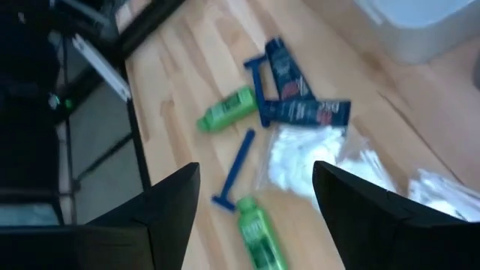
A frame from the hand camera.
fingertip plane to the green bottle located at (257,232): 13 centimetres
